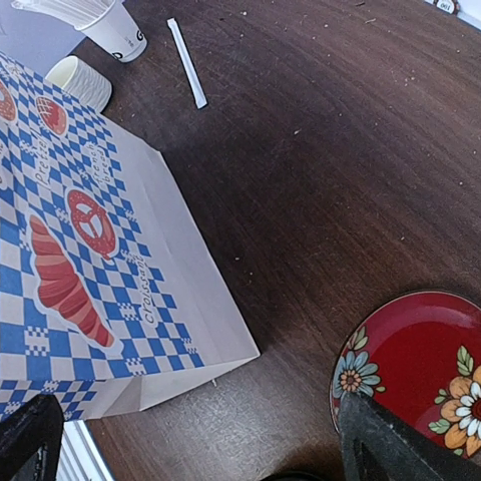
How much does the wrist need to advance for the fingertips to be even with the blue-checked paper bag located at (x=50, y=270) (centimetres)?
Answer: Approx. 6.8 cm.
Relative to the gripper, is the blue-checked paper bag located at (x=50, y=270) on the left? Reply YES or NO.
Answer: YES.
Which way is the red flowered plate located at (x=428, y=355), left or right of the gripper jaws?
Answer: Right.
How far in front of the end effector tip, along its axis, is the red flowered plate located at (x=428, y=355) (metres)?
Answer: Approx. 0.103 m.
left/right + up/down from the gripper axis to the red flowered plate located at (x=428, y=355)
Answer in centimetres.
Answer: Right 19.0 cm, down 9.0 cm.
